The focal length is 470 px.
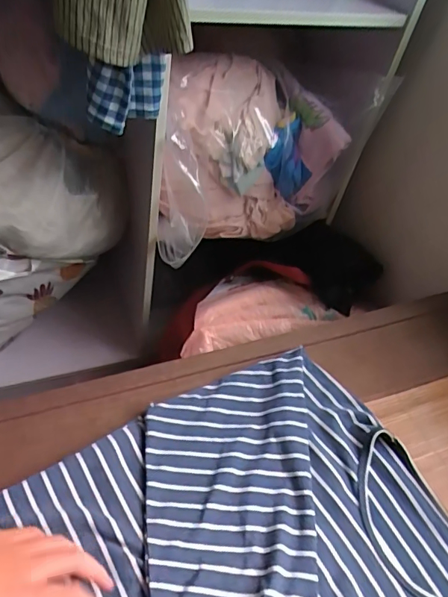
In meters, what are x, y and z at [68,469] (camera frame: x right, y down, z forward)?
(-0.158, 0.174, 0.479)

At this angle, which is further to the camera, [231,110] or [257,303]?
[257,303]

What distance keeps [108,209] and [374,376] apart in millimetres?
556

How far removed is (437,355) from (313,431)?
0.729 feet

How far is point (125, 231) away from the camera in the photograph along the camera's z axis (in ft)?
3.000

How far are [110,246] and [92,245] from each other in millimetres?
49

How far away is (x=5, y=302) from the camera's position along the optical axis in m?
0.919

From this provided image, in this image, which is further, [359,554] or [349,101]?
[349,101]

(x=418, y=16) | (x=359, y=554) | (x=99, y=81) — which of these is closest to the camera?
(x=359, y=554)

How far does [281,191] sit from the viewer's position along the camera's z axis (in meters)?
0.854

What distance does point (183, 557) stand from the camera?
432 millimetres

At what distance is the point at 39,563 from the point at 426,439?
427mm

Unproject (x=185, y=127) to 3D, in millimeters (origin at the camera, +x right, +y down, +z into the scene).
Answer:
(-60, -268, 739)

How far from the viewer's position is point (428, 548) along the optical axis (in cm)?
47.3

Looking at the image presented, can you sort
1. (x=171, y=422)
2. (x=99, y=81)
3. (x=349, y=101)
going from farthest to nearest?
(x=349, y=101) > (x=99, y=81) > (x=171, y=422)

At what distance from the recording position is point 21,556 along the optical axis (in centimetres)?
35.8

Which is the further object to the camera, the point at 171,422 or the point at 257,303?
the point at 257,303

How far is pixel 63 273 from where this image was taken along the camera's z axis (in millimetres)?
945

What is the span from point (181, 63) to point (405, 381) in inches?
22.41

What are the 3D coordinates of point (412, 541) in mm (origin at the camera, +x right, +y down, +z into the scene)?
(190, 245, 476)

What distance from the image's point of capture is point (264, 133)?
0.784 m

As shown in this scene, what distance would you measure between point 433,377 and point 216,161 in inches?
18.64

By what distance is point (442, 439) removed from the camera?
55.4 cm
